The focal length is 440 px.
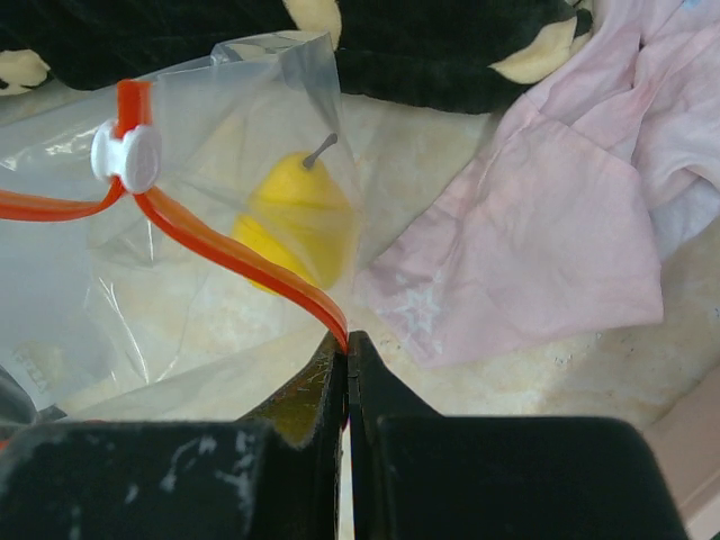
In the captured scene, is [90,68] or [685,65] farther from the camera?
[90,68]

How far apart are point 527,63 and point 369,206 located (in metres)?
0.16

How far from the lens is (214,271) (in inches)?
16.53

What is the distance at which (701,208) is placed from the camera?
0.30m

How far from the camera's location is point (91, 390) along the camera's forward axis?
0.45 m

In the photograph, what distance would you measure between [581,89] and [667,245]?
123mm

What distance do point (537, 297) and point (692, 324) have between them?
12.5 cm

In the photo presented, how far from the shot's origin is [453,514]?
30mm

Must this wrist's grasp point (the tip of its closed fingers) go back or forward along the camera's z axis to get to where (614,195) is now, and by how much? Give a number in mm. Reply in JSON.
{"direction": "forward", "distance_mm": 115}

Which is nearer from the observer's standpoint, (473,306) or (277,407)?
(277,407)

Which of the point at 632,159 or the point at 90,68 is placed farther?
the point at 90,68

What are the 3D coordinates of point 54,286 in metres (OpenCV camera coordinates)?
(-0.313, 0.013, 0.447)

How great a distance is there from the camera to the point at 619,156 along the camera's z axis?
0.915 feet

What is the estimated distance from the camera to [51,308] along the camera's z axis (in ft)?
1.47

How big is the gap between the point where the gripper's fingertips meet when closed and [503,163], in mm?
214

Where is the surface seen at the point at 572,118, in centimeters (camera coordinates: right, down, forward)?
(13.9, -10.1, 28.6)

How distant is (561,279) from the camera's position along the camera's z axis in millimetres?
299

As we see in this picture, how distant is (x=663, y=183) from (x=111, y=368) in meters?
0.50

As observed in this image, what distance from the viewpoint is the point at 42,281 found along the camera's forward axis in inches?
17.57

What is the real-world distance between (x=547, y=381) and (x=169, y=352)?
346 mm

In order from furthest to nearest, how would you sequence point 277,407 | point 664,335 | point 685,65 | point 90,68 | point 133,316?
point 133,316
point 90,68
point 664,335
point 685,65
point 277,407

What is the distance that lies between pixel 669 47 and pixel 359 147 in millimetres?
232

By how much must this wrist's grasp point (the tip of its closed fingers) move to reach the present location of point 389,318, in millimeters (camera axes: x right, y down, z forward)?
(29, 17, 218)

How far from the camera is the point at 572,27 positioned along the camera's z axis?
0.29 metres

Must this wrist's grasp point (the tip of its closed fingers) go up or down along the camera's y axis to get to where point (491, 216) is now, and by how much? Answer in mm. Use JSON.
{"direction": "up", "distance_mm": 61}

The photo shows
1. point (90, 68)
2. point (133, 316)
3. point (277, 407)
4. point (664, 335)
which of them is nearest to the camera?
point (277, 407)

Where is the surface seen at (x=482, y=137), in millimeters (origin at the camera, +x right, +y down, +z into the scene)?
(102, -114, 367)
